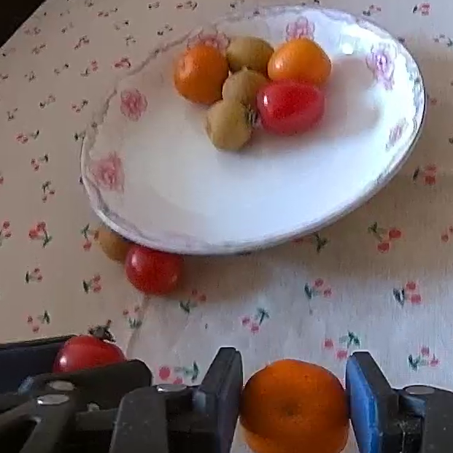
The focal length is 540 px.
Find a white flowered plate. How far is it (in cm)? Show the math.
Pixel: (158, 182)
Opposite edges: (88, 194), (417, 67)
Apparent size = √((417 − 88)² + (194 − 67)²) = 353 px
True size ≈ 18.1 cm
Distance = focal length × true size / apparent size = 540 × 18.1 / 353 = 27.7 cm
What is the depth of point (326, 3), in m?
0.375
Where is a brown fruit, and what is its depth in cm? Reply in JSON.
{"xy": [243, 84], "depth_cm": 29.3}
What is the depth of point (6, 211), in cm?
31.2
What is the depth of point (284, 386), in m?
0.126
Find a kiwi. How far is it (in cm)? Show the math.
Pixel: (227, 119)
Opposite edges: (228, 99), (228, 150)
Apparent size = 150 − 99 = 51 px
True size ≈ 2.8 cm
Distance = focal length × true size / apparent size = 540 × 2.8 / 51 = 29.6 cm
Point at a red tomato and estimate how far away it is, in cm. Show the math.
Pixel: (287, 106)
Opposite edges: (257, 107), (324, 107)
Apparent size = 324 − 257 = 67 px
True size ≈ 3.5 cm
Distance = focal length × true size / apparent size = 540 × 3.5 / 67 = 28.2 cm
